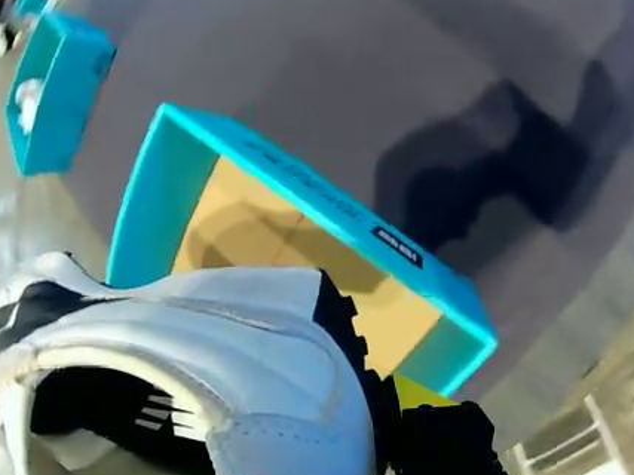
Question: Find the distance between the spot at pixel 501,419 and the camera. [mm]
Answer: Roughly 338mm from the viewpoint.

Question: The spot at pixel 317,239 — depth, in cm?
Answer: Approximately 37.8cm.

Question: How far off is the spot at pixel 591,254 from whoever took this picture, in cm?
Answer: I'd estimate 27.3cm.

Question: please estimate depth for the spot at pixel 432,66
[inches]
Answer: It's 12.0in away.

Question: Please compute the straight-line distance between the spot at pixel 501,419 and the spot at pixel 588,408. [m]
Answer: roughly 1.199m

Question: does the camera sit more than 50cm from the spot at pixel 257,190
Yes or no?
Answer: No.

